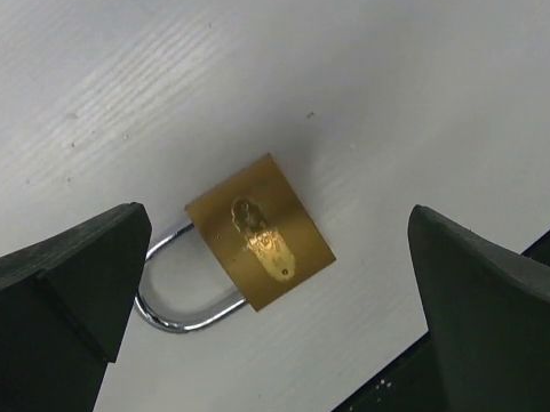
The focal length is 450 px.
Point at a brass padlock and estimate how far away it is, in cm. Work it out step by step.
Position in the image: (252, 220)
Opposite edges: (187, 205), (249, 304)
Size in the image = √((249 − 187)² + (304 − 205)²) = 117 px
Physical size ≈ 6.2 cm
Depth = focal length × physical size ÷ size in the image = 450 × 6.2 ÷ 117 = 23.8 cm
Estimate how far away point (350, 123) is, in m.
0.238
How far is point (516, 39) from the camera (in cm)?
24.4
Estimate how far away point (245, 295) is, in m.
0.232
